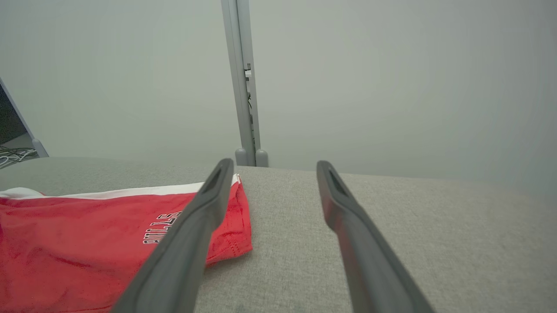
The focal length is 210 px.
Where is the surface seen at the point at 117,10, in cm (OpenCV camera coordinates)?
(-42.5, -38.2, 54.5)

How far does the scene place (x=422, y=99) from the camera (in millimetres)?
505

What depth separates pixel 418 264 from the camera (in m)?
0.194

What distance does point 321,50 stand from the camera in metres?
0.499

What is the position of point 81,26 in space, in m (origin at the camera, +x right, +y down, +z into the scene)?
(-0.567, -0.369, 0.584)

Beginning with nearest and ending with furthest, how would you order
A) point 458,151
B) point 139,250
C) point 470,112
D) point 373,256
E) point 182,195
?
point 373,256 < point 139,250 < point 182,195 < point 470,112 < point 458,151

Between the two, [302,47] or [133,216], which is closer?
[133,216]

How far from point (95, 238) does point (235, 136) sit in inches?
19.66

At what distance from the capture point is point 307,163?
26.16 inches

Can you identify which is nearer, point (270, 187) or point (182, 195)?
point (182, 195)

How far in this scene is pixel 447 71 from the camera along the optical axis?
18.28 inches

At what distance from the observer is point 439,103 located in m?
0.500

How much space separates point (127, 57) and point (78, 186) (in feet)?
1.458

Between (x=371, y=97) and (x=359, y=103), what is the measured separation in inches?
1.30

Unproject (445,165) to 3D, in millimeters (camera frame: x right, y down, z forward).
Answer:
(468, 34, 572)

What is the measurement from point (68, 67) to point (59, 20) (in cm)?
14.1

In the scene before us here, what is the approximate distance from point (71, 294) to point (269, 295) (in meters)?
0.151

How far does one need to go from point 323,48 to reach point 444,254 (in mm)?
459

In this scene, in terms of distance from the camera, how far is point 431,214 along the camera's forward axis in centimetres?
25.3

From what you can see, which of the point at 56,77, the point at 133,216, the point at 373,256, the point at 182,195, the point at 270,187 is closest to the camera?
the point at 373,256

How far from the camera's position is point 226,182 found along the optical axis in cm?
9.1

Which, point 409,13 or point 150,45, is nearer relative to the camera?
point 409,13

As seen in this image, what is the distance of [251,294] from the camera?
175 mm
